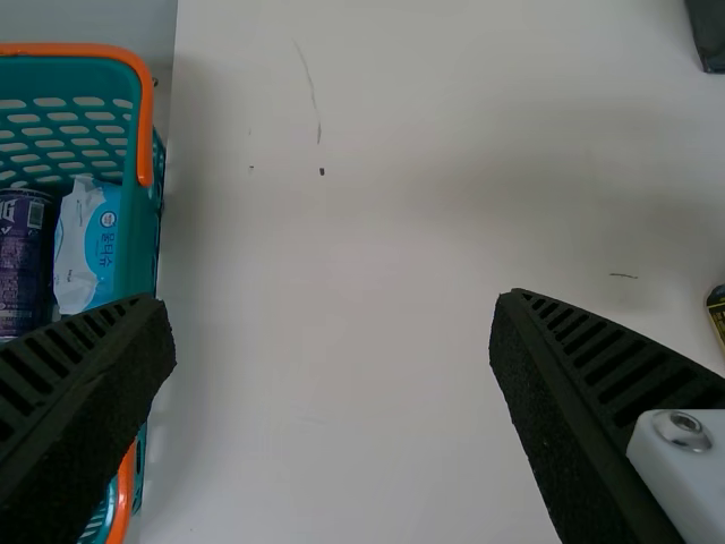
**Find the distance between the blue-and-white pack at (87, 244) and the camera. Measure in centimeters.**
45.1 cm.

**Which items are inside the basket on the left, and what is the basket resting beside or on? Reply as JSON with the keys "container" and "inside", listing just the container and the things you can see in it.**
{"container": "teal basket with orange trim", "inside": ["purple can", "blue-and-white pack"]}

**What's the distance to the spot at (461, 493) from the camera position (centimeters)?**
30.4 cm.

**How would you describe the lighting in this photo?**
Somewhat dim, with soft shadows

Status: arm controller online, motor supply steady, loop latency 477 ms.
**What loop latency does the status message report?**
The reported loop latency is 477 ms.

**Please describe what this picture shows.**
A dark two-jawed gripper is held open over a mostly bare, marked white surface, with a basket of items on the left and dark objects partly visible at the right edge.

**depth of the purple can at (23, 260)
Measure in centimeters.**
42.4 cm.

